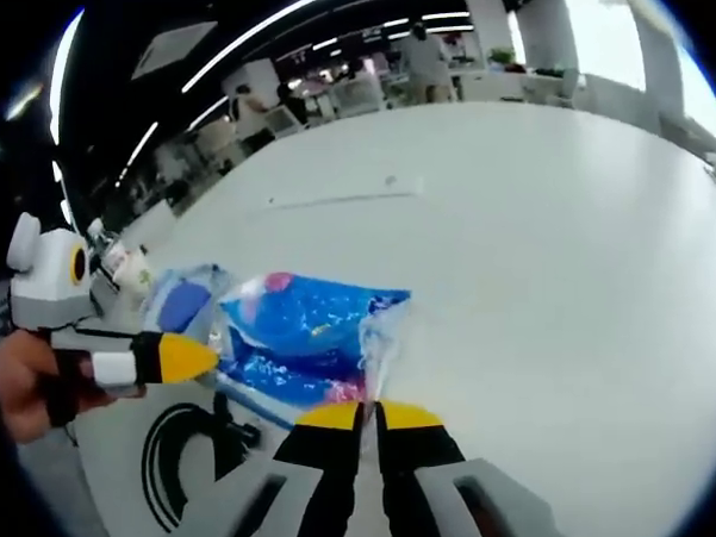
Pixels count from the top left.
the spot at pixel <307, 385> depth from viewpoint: 139 millimeters
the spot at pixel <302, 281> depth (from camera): 192 millimeters
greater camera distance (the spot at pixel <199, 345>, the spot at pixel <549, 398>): the spot at pixel <199, 345>
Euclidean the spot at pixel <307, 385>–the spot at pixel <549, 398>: 141 millimeters
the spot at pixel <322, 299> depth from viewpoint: 175 millimeters
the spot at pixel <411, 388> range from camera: 126 millimeters
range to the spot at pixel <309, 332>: 153 millimeters
